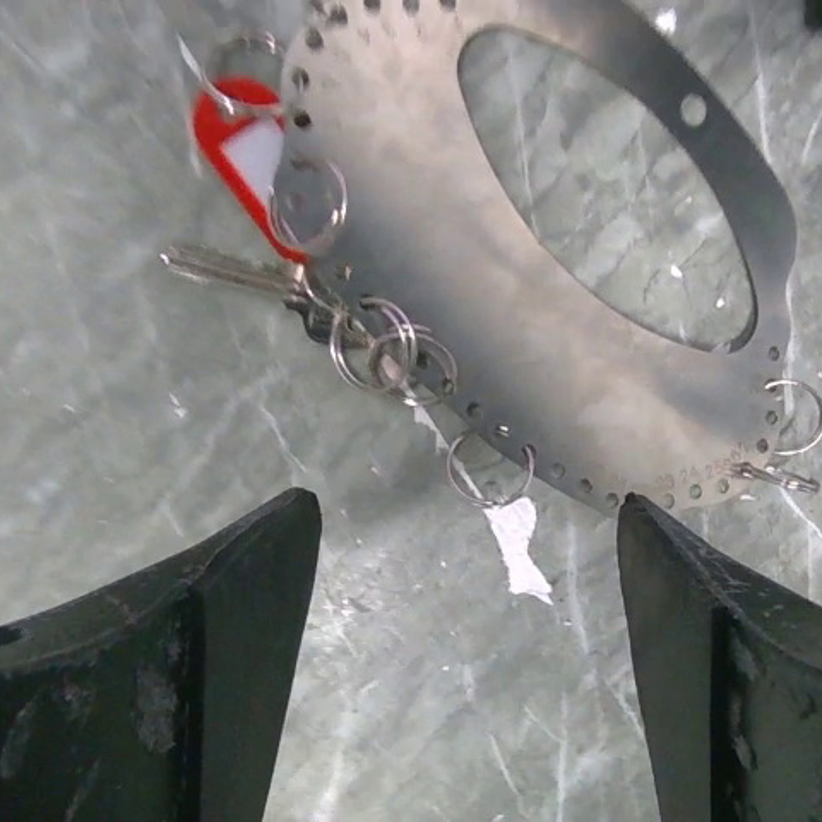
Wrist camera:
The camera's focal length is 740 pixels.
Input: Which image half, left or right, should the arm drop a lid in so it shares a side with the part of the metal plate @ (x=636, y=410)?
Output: Right
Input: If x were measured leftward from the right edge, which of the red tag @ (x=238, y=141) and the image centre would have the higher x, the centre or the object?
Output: The object
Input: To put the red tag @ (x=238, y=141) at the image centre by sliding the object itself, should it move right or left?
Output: Right
